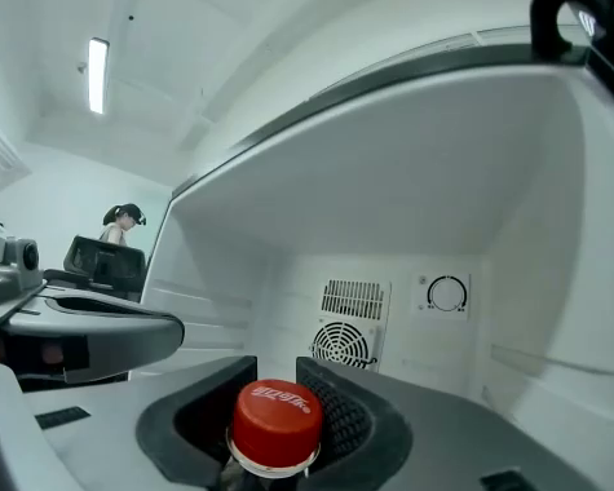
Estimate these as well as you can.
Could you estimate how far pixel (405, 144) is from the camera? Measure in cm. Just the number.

9.8

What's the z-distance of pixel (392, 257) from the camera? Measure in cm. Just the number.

25.4

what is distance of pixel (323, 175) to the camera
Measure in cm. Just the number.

13.8

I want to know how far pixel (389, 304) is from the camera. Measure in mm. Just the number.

238

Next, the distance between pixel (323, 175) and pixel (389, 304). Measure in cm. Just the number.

18.5

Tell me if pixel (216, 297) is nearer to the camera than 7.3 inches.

No.

